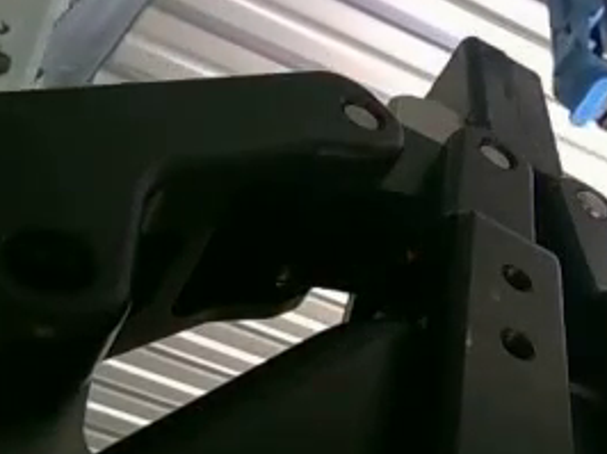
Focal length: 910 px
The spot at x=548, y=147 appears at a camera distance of 13.0 cm.
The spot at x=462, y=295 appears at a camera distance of 8.5 cm.
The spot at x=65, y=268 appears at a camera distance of 7.6 cm.
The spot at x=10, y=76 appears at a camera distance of 21.9 cm.
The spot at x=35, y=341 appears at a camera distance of 7.0 cm.
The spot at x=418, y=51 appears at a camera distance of 38.6 cm.
